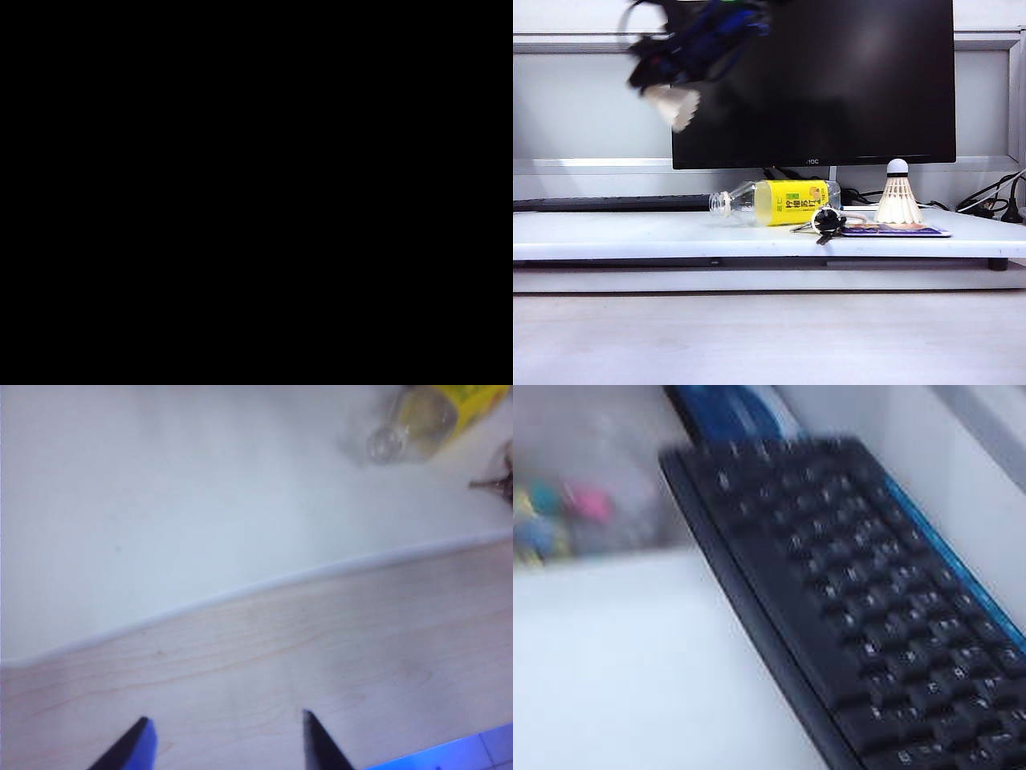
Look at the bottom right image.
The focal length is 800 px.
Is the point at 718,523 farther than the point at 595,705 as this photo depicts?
Yes

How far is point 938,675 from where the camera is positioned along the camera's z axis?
0.38 meters

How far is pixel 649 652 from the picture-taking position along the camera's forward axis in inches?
14.97

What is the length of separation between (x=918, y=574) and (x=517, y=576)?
0.21 m

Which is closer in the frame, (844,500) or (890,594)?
(890,594)

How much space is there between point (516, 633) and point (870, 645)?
167mm

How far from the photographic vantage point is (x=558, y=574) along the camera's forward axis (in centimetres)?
39.9

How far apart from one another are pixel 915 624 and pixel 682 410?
0.27m

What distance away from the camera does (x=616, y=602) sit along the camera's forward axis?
0.40 meters

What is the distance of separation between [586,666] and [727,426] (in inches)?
10.23

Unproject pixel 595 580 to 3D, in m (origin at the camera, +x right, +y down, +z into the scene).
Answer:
(-0.088, 0.001, 0.403)

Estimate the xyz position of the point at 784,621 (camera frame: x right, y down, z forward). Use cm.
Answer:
(0.7, 2.1, 38.4)

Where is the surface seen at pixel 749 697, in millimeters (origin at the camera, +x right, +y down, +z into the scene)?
(-10, 56, 378)

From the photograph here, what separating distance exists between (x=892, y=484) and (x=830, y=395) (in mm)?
113

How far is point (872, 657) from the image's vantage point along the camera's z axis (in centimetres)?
38.0

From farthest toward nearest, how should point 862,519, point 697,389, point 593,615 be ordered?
point 697,389, point 862,519, point 593,615

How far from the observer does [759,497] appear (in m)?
0.44

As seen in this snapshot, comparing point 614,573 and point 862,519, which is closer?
point 614,573

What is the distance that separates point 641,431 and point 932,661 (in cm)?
29.1

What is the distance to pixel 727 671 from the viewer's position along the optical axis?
0.39 metres

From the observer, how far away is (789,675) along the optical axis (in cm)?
37.2

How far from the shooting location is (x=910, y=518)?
0.47m

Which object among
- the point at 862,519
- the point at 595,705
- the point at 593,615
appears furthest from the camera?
the point at 862,519
